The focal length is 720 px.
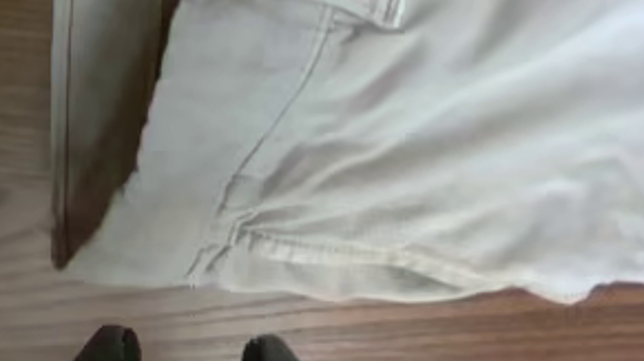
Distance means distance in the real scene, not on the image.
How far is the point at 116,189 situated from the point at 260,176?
6.2 cm

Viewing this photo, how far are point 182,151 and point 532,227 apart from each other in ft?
0.445

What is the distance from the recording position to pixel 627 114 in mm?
272

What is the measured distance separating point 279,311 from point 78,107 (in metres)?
0.126

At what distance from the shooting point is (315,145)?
0.253m

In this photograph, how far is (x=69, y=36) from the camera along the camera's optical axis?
0.823 feet

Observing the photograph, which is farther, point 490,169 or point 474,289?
point 474,289

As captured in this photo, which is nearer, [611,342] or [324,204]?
[324,204]

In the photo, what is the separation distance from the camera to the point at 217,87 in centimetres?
23.5

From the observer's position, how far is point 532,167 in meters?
0.277

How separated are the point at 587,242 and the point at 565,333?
0.073m

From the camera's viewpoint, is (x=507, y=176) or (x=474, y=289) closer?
(x=507, y=176)

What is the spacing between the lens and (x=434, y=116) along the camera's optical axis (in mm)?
255

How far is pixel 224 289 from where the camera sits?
0.310 metres

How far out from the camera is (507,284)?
0.993 feet

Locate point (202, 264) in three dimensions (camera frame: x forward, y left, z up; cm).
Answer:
(28.8, 4.8, -3.3)

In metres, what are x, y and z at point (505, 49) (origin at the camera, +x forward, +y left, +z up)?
(0.246, -0.059, 0.043)
